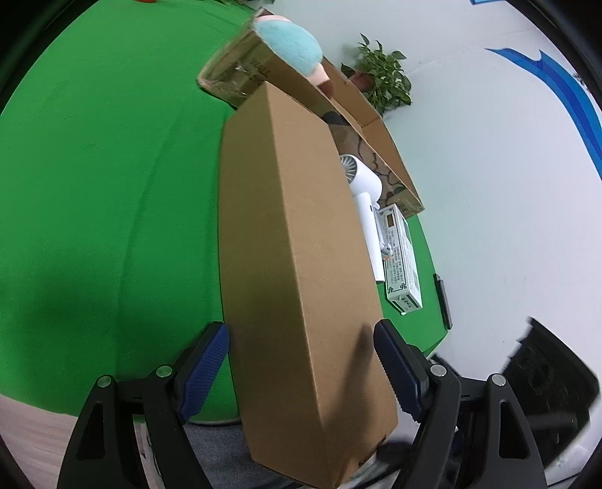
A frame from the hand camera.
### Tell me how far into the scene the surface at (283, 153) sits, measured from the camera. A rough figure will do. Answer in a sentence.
The estimated depth of the surface at (283, 153) from the camera is 12 cm.

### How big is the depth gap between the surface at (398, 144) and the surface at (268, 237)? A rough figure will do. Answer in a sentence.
The distance from the camera to the surface at (398, 144) exceeds that to the surface at (268, 237) by 82 cm.

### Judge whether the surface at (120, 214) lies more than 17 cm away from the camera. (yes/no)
No.

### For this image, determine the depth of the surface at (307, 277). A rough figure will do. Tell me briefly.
The surface at (307, 277) sits 10 cm from the camera.

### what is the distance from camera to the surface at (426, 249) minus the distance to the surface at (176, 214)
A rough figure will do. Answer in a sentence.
With the surface at (176, 214) set to zero depth, the surface at (426, 249) sits at 58 cm.

